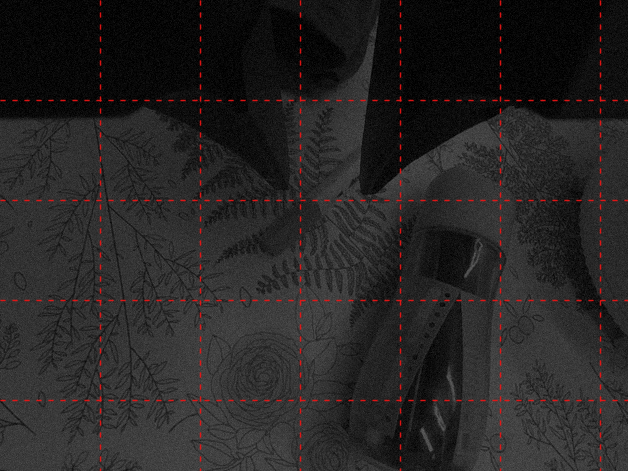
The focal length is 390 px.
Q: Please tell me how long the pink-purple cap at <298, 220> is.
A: That's around 1.3 inches.
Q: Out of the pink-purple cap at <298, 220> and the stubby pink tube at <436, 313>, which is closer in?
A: the stubby pink tube
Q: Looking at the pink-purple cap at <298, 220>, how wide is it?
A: Best guess: 0.5 inches.
